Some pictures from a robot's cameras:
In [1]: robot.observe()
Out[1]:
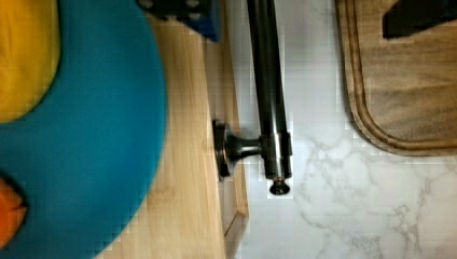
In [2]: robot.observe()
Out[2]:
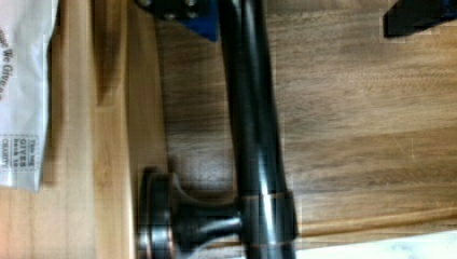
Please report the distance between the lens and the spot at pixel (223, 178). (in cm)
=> 20.8 centimetres
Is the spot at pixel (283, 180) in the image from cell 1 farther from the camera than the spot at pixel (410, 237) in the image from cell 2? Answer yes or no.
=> yes
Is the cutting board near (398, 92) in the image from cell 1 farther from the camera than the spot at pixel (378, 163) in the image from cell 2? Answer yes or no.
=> yes
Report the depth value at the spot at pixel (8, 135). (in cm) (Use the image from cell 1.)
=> 24.6 centimetres
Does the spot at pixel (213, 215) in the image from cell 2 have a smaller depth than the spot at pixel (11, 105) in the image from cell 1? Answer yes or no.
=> yes
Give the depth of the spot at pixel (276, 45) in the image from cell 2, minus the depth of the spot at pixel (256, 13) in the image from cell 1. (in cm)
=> -3.9 centimetres
